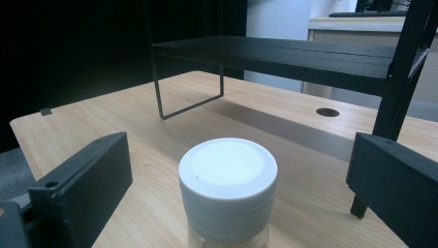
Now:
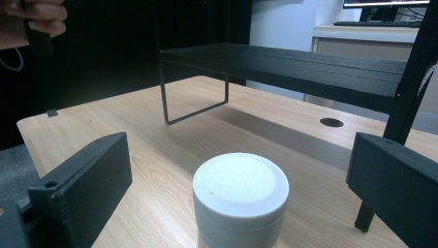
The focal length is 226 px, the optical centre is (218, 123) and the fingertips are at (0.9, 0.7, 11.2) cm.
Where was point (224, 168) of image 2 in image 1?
[211, 152]
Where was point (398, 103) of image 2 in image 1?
[390, 85]
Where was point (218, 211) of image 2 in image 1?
[202, 194]
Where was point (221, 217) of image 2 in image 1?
[206, 200]
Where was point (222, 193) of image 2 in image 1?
[208, 177]
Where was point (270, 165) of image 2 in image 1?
[258, 148]
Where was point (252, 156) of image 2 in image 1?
[241, 140]
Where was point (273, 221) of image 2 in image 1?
[260, 203]
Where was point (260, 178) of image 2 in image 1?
[248, 161]
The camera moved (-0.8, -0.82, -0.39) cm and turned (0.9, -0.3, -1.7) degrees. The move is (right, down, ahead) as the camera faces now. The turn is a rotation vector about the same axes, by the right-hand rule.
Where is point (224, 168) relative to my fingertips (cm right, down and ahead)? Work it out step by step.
Same point in image 1: (211, 152)
Lens distortion: small
Without the rotation = (211, 152) rotated by (-0.9, 0.3, 1.7) degrees = (211, 155)
Disparity in x = 211 − 224 = -13 px
Pixels from centre = 211 − 218 = -7 px
Depth = (focal length × move right − pixels from centre × move ahead) ÷ disparity = (226 × (-0.8) − (-7) × (-0.39)) ÷ (-13) = (-180.8 − 2.73) ÷ (-13) = -183.53 ÷ (-13) = 14.1 cm
Right of the camera = (x − centre x) × depth ÷ focal length = (224 − 218) × 14.1 ÷ 226 = 0.4 cm
Down from the camera = (y − centre y) × depth ÷ focal length = (168 − 123) × 14.1 ÷ 226 = 2.8 cm
Offset = (right, down, depth) − fingertips = (0.4, 2.8, 14.1) − (0.9, 0.7, 11.2) = (-0.5, 2.1, 2.9) cm
Would the fingertips close on that exact spot? no
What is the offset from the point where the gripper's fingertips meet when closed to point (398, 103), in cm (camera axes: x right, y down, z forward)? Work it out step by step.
Same point in image 1: (390, 85)
Lens distortion: small
Without the rotation = (390, 85) rotated by (-0.9, 0.3, 1.7) degrees = (392, 94)
Disparity in y = 94 − 103 = -9 px, too small to triangulate
Depth by eye ≈ 19.5 cm
Right of the camera ≈ 15.7 cm
Down from the camera ≈ -1.8 cm
Offset = (right, down, depth) − fingertips = (15.7, -1.8, 19.5) − (0.9, 0.7, 11.2) = (14.8, -2.5, 8.3) cm
Would the fingertips close on that exact spot? no
